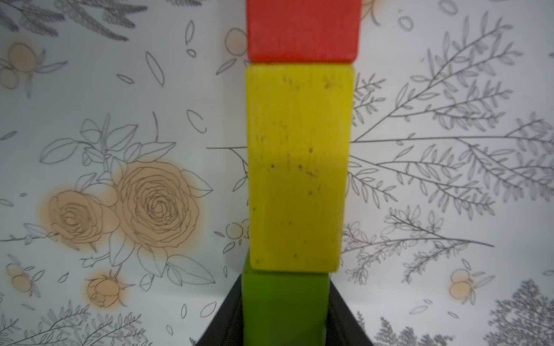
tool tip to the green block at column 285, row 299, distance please around 0.029 metres
